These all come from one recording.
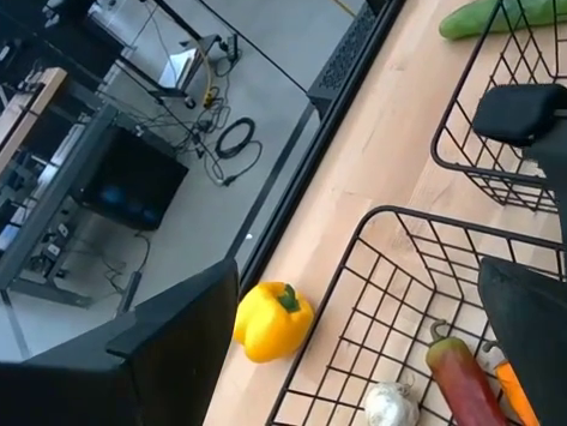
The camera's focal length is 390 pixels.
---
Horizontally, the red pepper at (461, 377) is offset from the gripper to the right.
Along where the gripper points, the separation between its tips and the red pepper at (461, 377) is 144 mm.
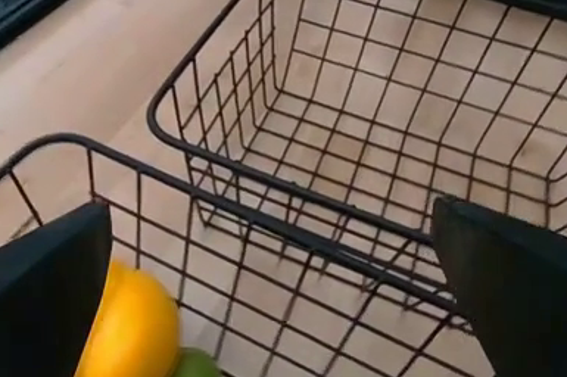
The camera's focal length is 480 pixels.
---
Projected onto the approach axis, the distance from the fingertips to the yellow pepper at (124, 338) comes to 80 mm.
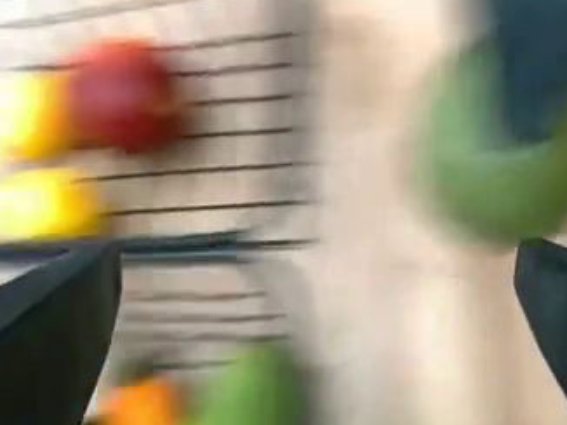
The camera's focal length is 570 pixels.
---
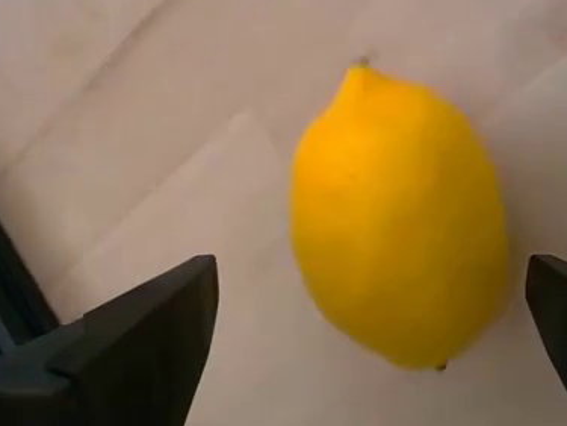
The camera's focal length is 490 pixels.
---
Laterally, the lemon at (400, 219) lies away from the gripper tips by 3 mm right.
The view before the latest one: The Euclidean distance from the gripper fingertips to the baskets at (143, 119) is 251 mm.
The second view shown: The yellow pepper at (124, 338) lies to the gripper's left.
